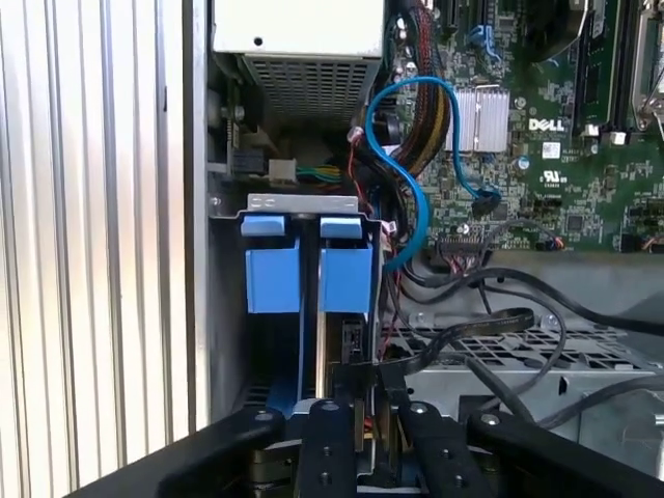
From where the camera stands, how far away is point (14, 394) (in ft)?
1.092

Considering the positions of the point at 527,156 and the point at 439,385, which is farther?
the point at 527,156

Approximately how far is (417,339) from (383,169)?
122 mm

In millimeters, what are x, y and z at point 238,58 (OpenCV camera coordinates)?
(-36, -74, 154)

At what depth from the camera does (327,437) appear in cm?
9.7

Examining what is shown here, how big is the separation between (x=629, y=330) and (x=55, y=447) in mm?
448

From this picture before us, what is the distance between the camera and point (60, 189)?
314mm

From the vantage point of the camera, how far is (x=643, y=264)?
0.320 metres

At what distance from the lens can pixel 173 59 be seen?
0.306 m

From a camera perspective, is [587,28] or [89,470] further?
[89,470]

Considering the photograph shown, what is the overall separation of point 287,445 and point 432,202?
0.229 m

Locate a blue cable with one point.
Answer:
(421, 216)

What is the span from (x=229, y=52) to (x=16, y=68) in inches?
10.20

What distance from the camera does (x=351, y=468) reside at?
8.2cm

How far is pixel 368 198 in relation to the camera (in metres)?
0.245

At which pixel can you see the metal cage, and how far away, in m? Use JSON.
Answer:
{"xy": [508, 354], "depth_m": 0.259}

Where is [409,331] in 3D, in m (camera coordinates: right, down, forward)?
(0.055, 0.056, 0.295)

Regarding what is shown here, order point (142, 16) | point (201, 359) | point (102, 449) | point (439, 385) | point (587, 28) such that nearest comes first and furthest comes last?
1. point (201, 359)
2. point (439, 385)
3. point (587, 28)
4. point (142, 16)
5. point (102, 449)

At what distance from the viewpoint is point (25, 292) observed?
1.062 feet
